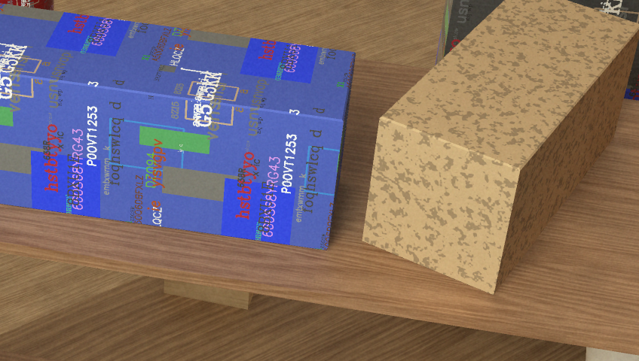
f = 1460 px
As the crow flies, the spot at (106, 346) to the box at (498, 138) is 48.3 centimeters.
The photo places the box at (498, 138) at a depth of 67.2 centimeters.
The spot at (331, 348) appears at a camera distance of 108.9 centimeters.
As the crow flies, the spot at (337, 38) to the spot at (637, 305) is 238.8 centimeters.
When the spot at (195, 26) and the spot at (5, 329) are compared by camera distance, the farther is the spot at (195, 26).
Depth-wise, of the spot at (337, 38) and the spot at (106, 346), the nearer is the spot at (106, 346).
